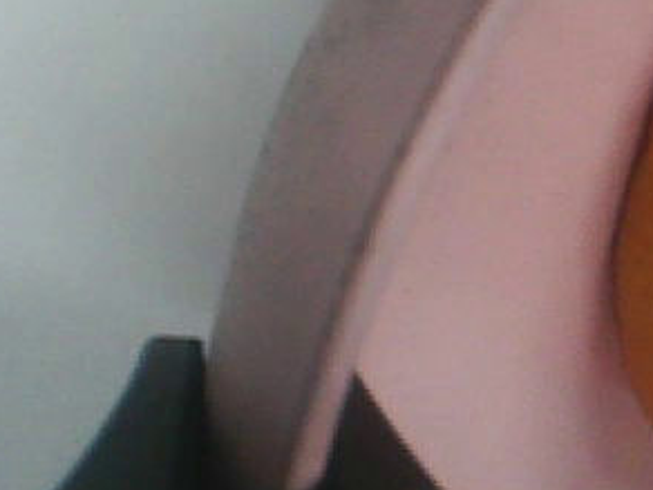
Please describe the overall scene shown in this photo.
The photo is a blurry close-up of a pink object with a curved, raised rim, set against a plain pale grey surface. Part of a smooth orange object is visible at the right edge. Dark shapes, probably the gripper's fingers, appear along the bottom on either side of the rim.
What distance separates the pink plate at pixel 459,198 from the camera in m? Round it. Format: JSON
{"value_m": 0.13}
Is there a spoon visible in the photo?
No, there is no spoon visible in the photo.
I want to know how far the surface at 638,202 is from the camera. Report lengths in m. Round it. Format: JSON
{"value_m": 0.15}
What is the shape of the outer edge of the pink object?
Curved, like an arc.
which is deeper the surface at 260,399 or the surface at 182,265
Format: JSON
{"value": "surface at 182,265"}
